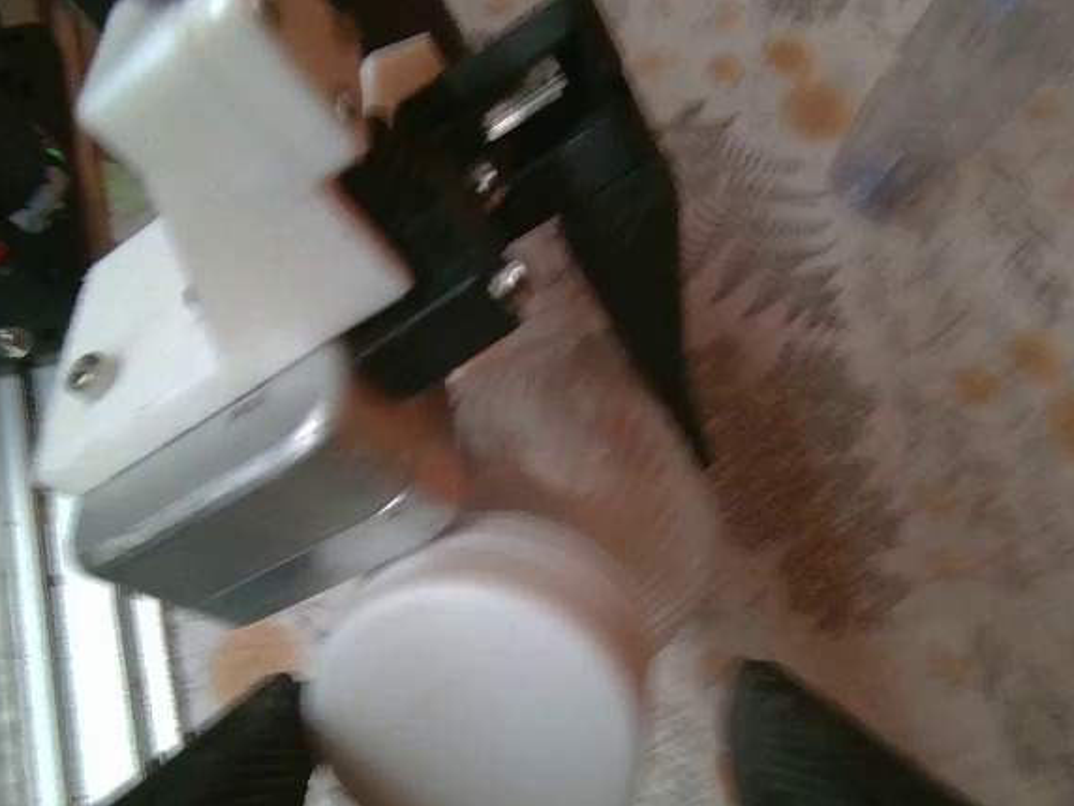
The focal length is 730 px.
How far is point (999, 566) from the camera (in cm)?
33.3
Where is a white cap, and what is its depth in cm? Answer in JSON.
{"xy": [477, 694], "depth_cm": 8.1}
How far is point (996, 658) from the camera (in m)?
0.321
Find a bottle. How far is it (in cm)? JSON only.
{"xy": [975, 59], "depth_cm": 28.7}
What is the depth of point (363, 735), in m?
0.084
